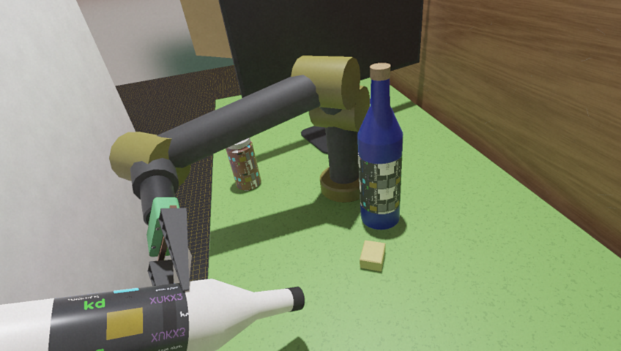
viewer distance to the block at <372, 255> (mm) = 566
nearest to cam (the point at <95, 130>|the bottle at <380, 156>) = bottle at <380, 156>
the jar at <244, 165> camera range (mm) = 757
